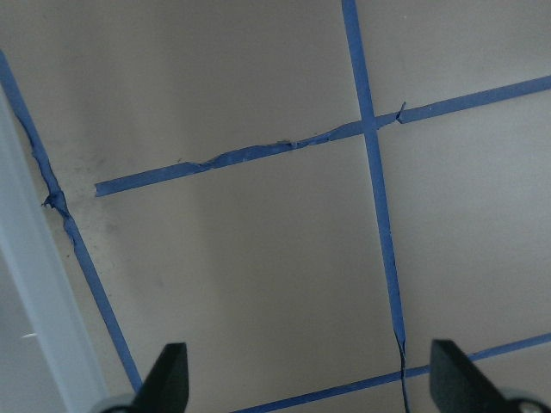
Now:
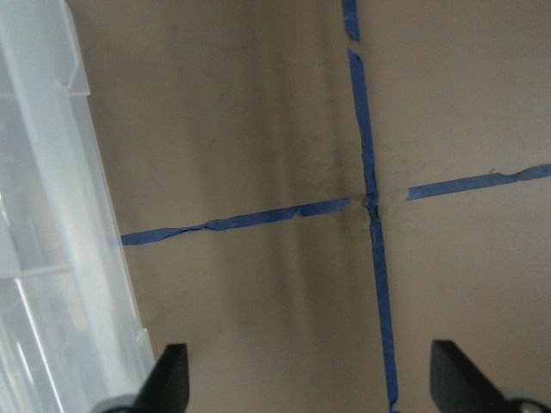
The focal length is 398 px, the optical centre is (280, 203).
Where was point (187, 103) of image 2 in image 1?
out of view
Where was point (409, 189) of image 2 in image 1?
[95, 185]
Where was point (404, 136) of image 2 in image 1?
[73, 130]
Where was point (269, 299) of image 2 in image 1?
out of view
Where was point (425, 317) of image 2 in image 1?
[151, 313]
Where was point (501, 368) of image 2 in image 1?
[245, 356]
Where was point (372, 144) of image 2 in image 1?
[41, 142]
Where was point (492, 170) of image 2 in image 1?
[180, 160]
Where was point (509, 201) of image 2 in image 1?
[208, 190]
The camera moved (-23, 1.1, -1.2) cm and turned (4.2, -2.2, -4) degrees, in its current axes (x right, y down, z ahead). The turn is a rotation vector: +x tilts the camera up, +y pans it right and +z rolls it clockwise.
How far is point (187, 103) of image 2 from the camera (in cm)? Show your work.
Match in image 1: out of view, so can't triangulate
Depth by eye ≈ 29.6 cm
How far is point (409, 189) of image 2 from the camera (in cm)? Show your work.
Match in image 1: (95, 185)
Lens distortion: small
Without the rotation = (95, 185) rotated by (-4.2, 2.2, 4) degrees = (114, 202)
Shift in x = 114 − 409 = -295 px
Pixels from centre = 114 − 280 = -166 px
Depth = (focal length × move right − pixels from centre × move ahead) / shift = (398 × (-23) − (-166) × (-1.2)) / (-295) = (-9154 − 199.2) / (-295) = -9353.2 / (-295) = 31.7 cm
